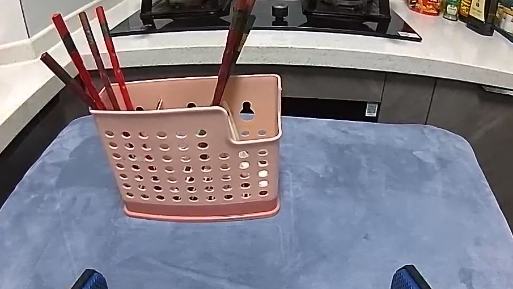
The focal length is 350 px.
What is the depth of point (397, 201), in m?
0.407
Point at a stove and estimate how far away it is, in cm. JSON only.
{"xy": [312, 9], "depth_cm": 82.1}
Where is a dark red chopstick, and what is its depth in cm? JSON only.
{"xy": [83, 17], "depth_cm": 32.0}
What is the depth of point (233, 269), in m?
0.346
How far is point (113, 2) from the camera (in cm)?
103.9
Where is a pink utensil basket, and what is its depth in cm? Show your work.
Position in the image: (186, 160)
Edges: (106, 154), (279, 145)
Apparent size = sqrt((279 - 106)^2 + (154 - 145)^2) = 173 px
Real size: about 17.7 cm
Distance from the camera = focal length * real size / apparent size = 350 * 17.7 / 173 = 35.8 cm
